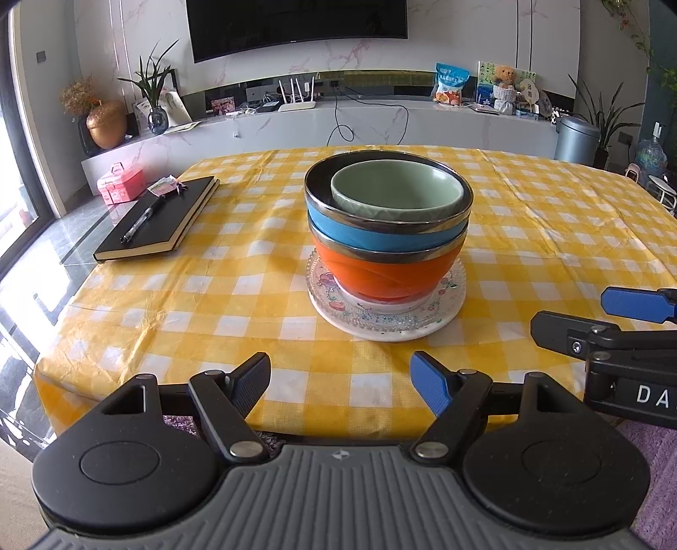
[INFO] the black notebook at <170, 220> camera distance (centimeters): 38
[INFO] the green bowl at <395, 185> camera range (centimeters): 24
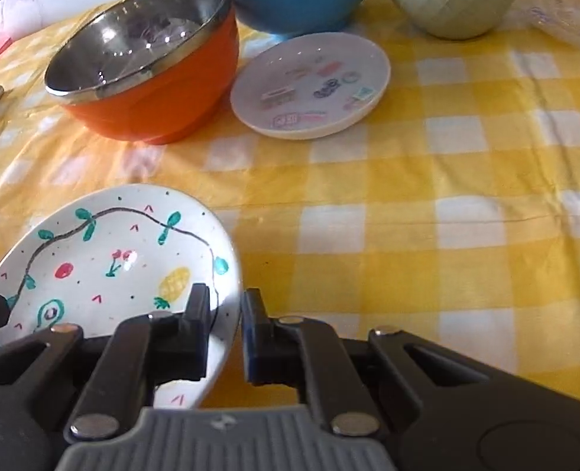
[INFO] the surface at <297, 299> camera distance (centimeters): 18
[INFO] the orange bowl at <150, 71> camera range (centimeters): 20
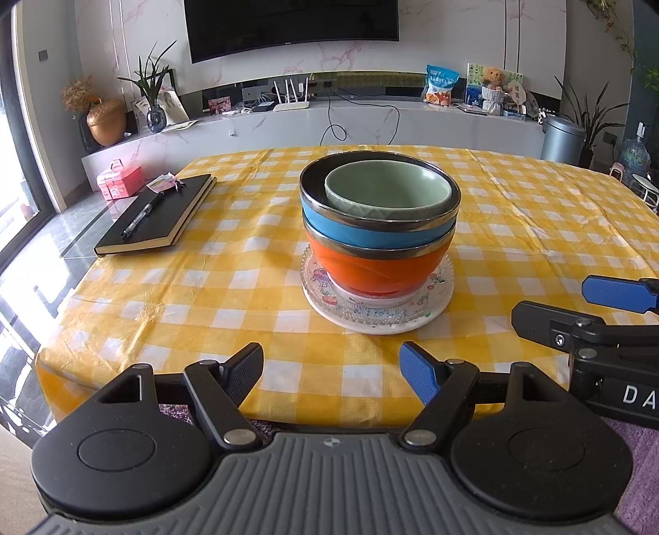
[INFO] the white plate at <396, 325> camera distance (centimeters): 24
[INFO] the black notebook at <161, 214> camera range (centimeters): 39
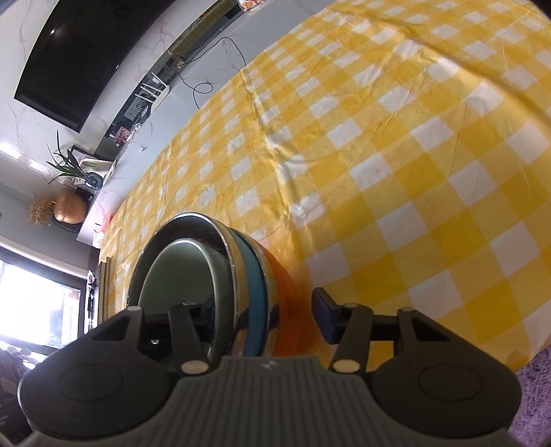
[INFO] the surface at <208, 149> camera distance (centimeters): 38
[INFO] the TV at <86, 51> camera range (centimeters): 94
